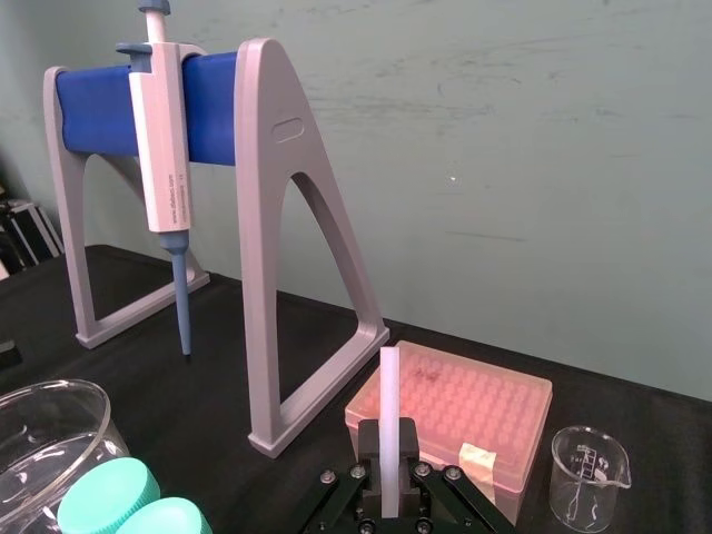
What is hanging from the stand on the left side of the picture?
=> It is a white and blue laboratory pipette.
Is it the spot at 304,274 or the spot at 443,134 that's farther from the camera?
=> spot at 304,274
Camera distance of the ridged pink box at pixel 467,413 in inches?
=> 11.0
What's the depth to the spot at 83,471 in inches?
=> 7.8
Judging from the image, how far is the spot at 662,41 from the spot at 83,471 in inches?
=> 23.8
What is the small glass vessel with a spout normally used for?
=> Holding and pouring liquids
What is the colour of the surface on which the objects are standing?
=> The objects are standing on a black surface.
